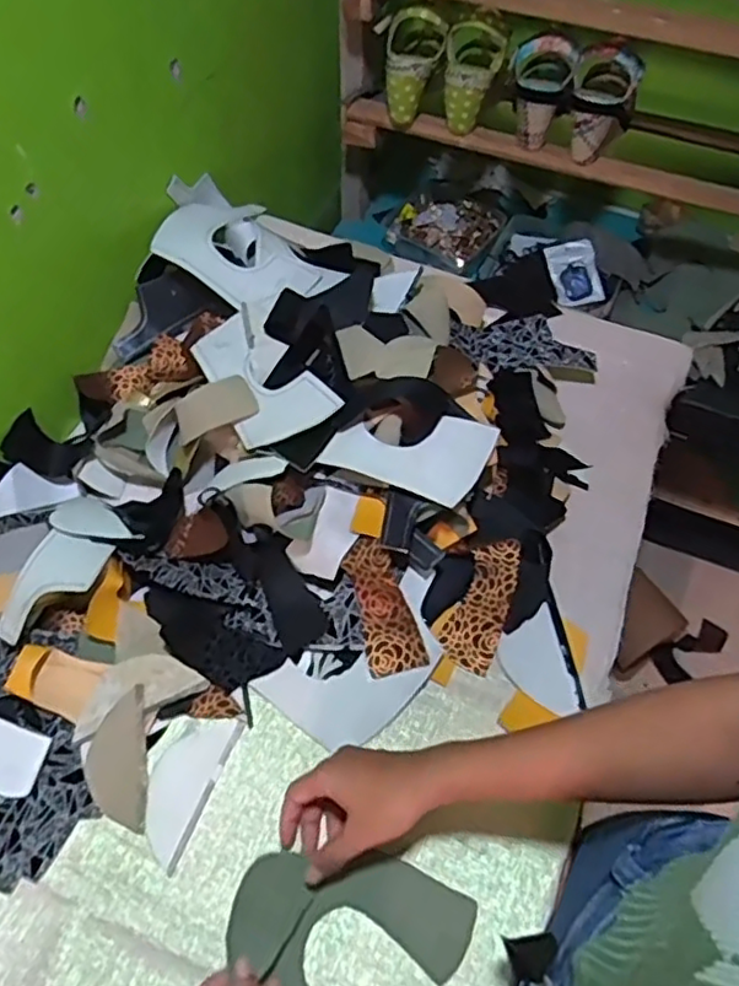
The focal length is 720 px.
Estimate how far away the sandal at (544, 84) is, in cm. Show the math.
Opposite edges: (566, 38), (520, 145)
Actual size ≈ 15.5 cm
Size in pixels = √((566 − 520)² + (145 − 38)²) = 116 px
Depth = focal length × actual size / size in pixels = 720 × 15.5 / 116 = 96.2 cm
